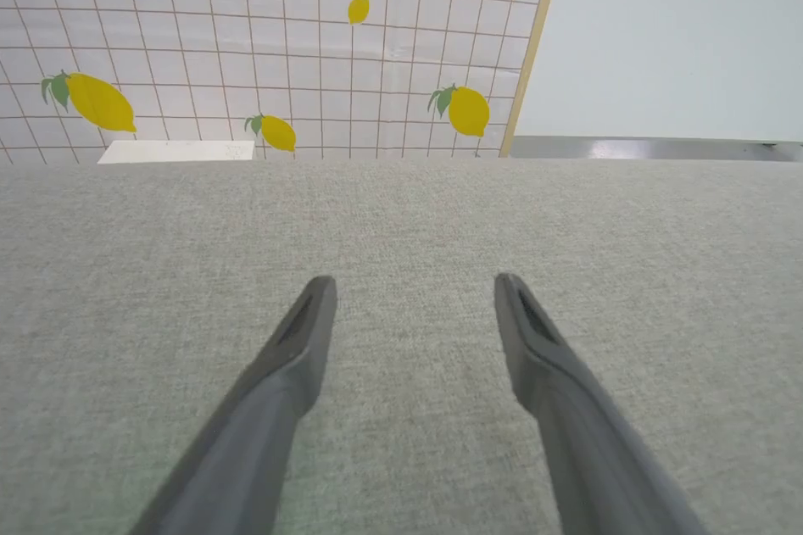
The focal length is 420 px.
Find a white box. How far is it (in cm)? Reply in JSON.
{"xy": [176, 150], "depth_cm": 67.2}
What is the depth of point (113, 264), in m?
0.161
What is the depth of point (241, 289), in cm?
15.4
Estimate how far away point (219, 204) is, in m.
0.200
